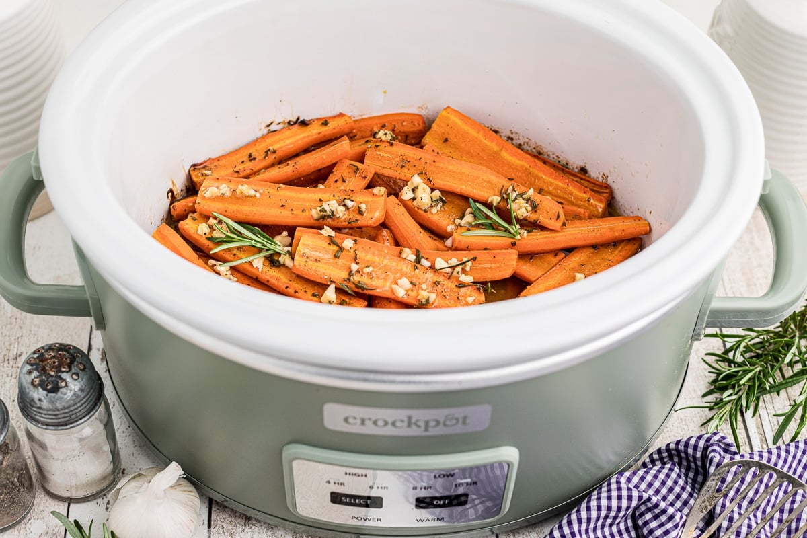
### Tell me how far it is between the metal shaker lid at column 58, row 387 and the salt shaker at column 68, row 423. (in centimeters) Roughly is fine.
2 cm.

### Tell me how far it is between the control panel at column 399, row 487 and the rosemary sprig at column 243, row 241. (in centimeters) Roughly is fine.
14 cm.

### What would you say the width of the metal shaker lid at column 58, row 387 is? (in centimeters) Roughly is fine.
4 cm.

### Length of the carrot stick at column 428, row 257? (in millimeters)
108 mm.

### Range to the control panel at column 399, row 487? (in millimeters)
600 mm.

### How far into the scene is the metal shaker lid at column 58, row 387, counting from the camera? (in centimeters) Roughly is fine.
61 cm.

